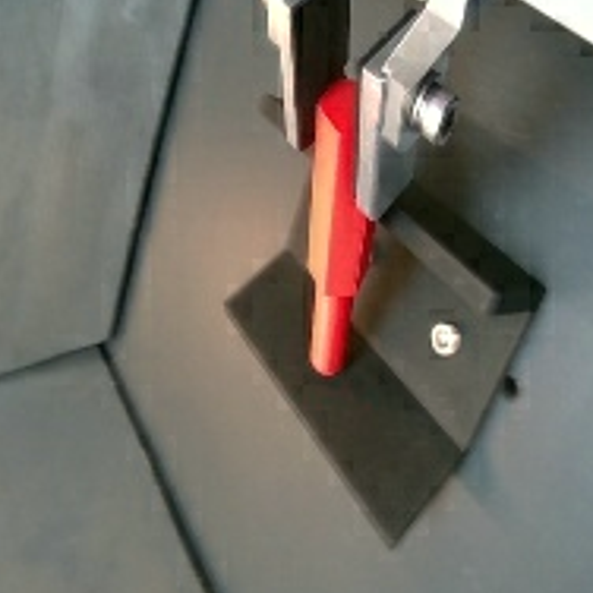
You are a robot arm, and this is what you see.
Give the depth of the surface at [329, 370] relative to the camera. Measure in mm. 215 millimetres.
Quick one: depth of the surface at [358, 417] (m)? 0.208 metres.
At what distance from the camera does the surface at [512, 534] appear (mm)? 187 millimetres.
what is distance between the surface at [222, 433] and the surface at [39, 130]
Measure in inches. 8.5 inches.
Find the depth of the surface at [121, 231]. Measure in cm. 37.9 centimetres.
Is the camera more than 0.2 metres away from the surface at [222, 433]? Yes.
